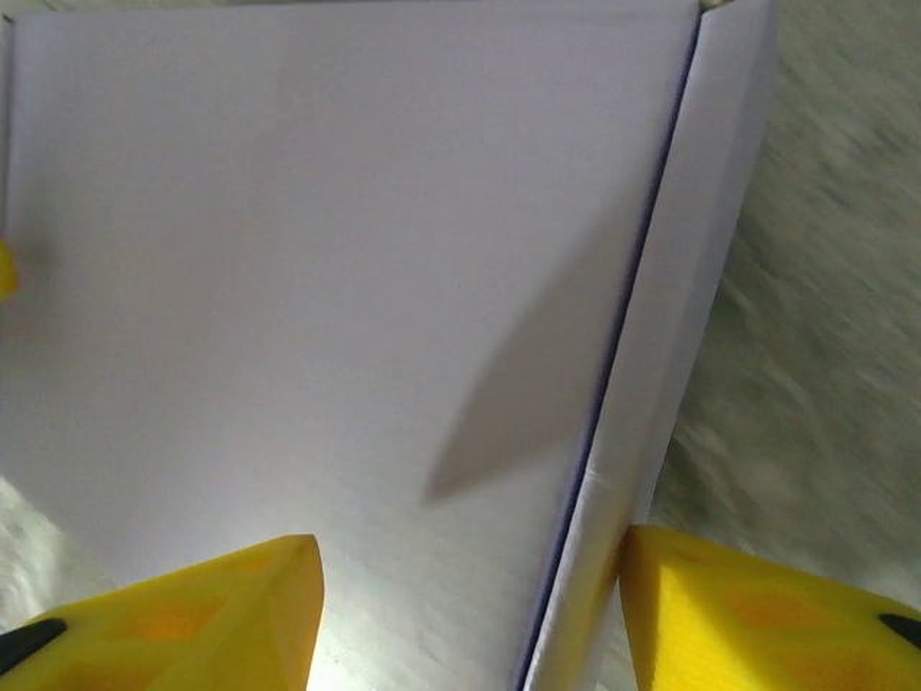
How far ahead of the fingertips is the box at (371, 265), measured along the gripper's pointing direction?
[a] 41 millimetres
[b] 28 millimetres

a

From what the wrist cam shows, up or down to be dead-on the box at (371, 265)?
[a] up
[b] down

a

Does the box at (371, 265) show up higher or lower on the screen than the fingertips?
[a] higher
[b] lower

a

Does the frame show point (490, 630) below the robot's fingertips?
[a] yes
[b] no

a

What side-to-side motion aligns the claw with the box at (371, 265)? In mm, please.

left: 19 millimetres

